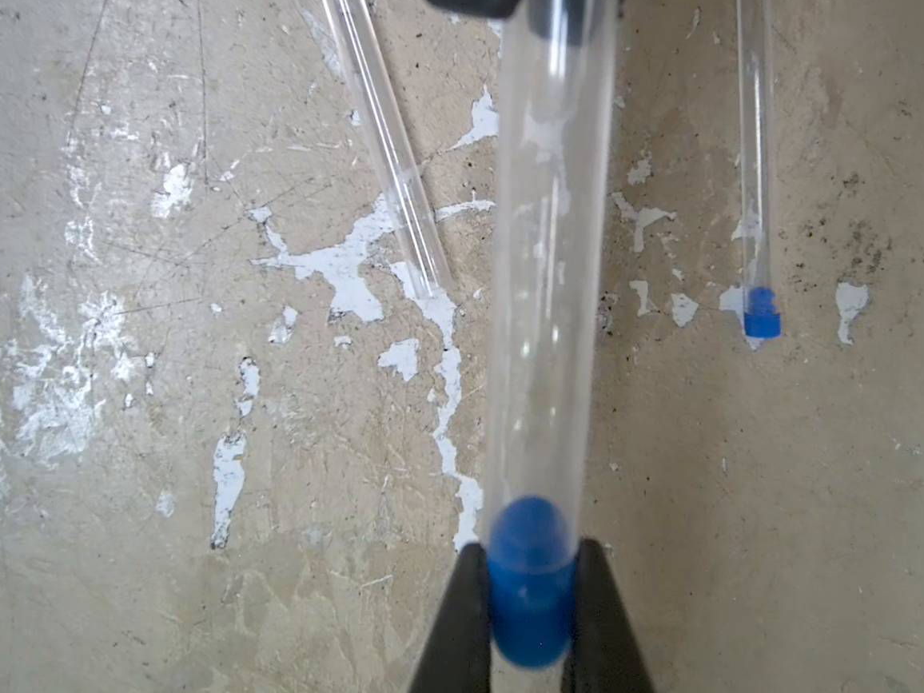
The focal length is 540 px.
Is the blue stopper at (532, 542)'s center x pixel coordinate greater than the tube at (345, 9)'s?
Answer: yes
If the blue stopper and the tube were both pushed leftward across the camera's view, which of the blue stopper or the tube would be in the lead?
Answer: the tube
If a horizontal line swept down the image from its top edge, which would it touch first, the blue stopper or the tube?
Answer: the tube
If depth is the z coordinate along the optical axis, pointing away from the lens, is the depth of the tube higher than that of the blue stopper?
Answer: yes
